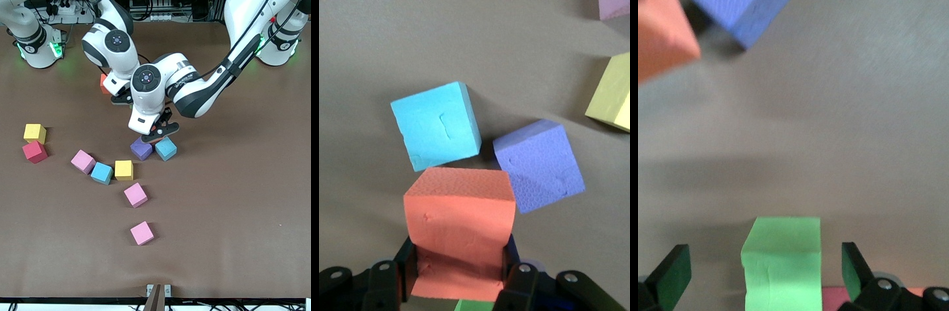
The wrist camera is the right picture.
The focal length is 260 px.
Operator: How far to go forward till I'm level with the green block seen at 782,261?
Robot: 16 mm.
Operator: What planar move lines the claw up with the green block seen at 782,261, no forward motion?
a. right by 10 mm / up by 20 mm
b. right by 10 mm / down by 20 mm
Robot: b
